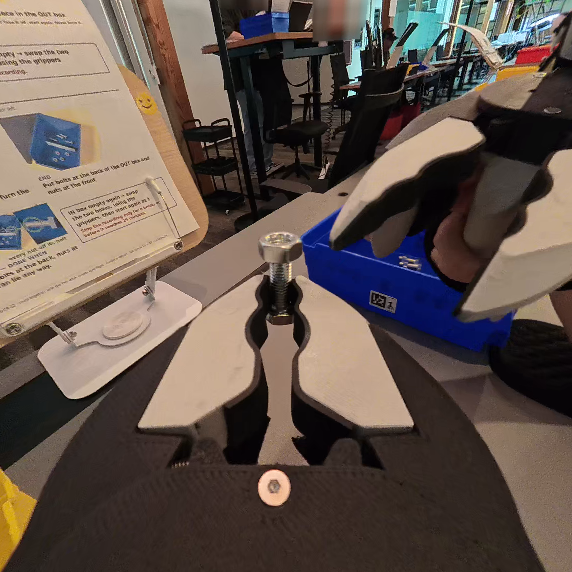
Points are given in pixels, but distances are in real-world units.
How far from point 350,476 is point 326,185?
5.639ft

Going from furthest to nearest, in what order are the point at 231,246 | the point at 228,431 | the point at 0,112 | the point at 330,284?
1. the point at 231,246
2. the point at 330,284
3. the point at 0,112
4. the point at 228,431

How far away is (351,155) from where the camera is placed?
3.909ft

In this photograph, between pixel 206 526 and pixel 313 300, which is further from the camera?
pixel 313 300

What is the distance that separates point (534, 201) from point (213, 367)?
4.59 inches

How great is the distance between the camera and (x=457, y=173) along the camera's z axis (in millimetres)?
129

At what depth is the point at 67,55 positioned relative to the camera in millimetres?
304

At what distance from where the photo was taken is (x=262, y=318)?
0.10 meters

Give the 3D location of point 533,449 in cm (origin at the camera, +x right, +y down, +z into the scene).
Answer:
(24.2, 16.3, 26.5)

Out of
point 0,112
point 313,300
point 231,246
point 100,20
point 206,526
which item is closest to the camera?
point 206,526

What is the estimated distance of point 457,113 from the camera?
0.463ft

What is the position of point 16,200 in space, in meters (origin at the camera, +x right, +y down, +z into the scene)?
(-0.272, -0.084, 0.276)

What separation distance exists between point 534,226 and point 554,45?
10.860ft

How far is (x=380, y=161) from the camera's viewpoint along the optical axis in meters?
0.13

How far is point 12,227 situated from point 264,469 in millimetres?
364

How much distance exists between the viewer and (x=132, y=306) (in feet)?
1.62

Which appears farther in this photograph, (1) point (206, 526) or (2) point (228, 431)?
(2) point (228, 431)

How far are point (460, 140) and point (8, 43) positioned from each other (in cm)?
41.5

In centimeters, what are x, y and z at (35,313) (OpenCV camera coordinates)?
(-25.4, 3.0, 27.2)

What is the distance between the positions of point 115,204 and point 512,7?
772.2 centimetres

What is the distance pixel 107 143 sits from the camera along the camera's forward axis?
0.33m

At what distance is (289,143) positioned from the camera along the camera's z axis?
2755 mm
